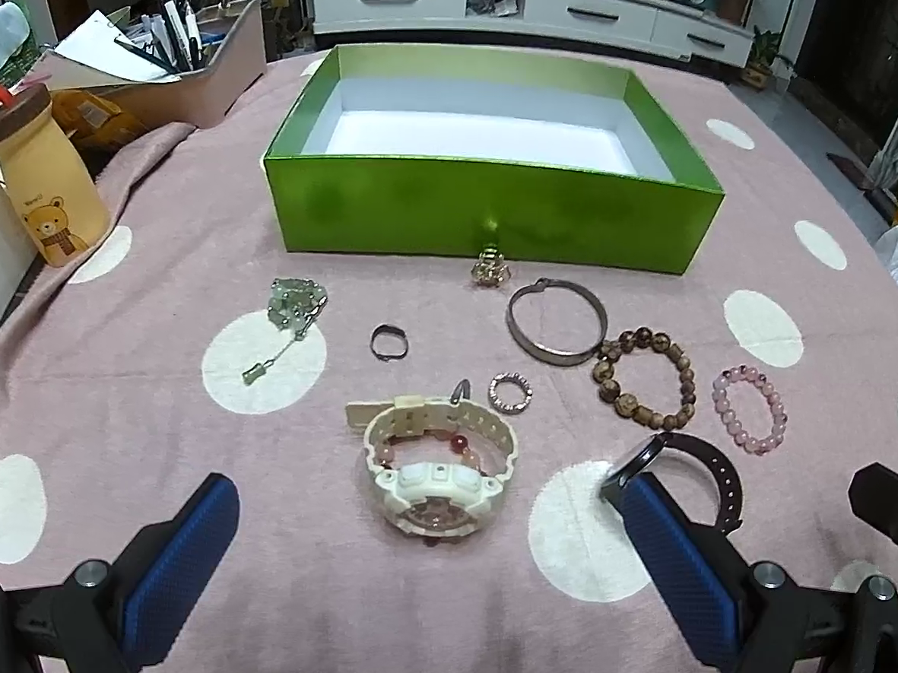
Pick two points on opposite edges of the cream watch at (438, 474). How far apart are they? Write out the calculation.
Physical span ≈ 6.1 cm
Edge pixels: (427, 397), (447, 537)
Span in pixels = √((447 - 427)² + (537 - 397)²) = 141 px
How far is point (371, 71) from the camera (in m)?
0.375
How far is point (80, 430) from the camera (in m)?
0.211
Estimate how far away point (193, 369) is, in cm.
23.9
